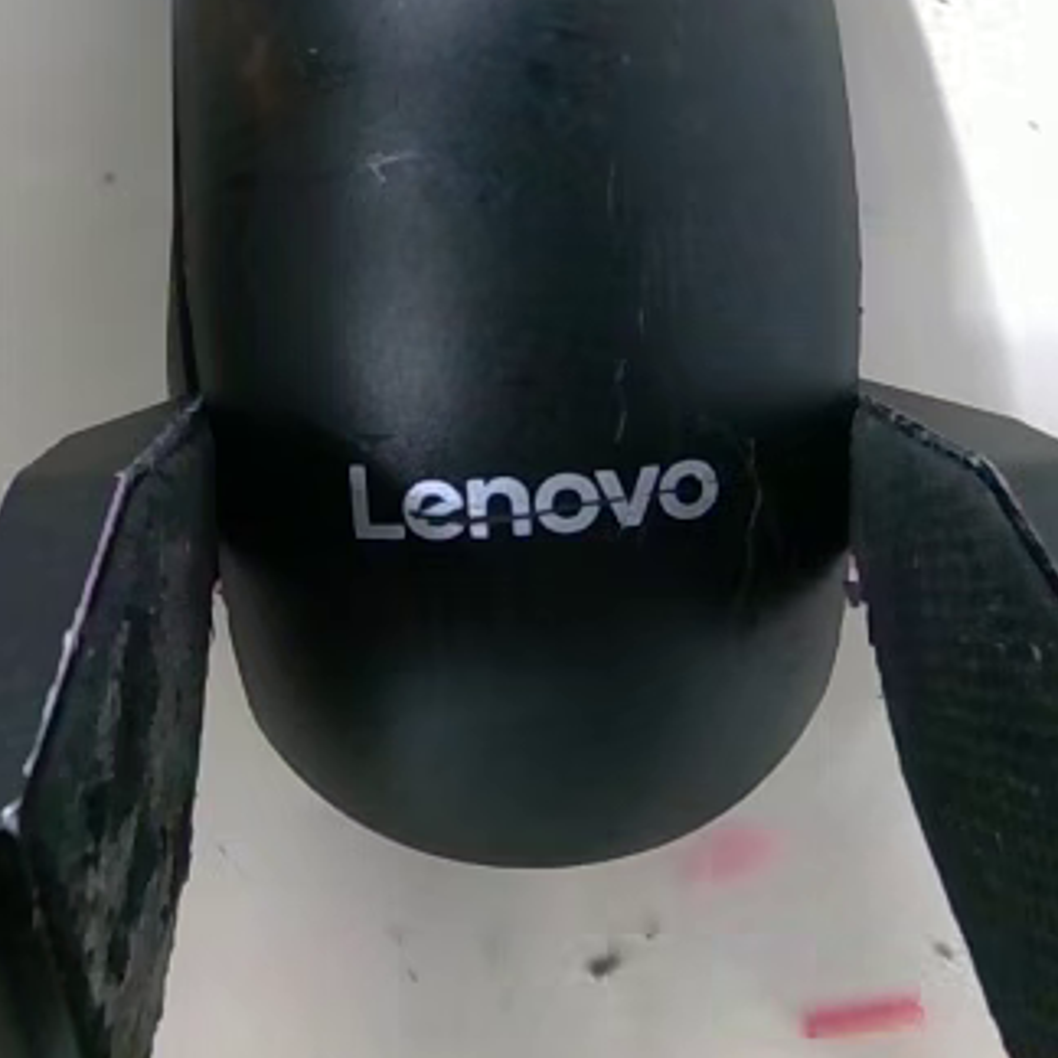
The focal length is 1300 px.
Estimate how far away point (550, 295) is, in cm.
8.9
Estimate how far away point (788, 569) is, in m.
0.093
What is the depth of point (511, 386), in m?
0.088
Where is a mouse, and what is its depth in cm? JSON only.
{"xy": [517, 275], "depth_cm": 8.9}
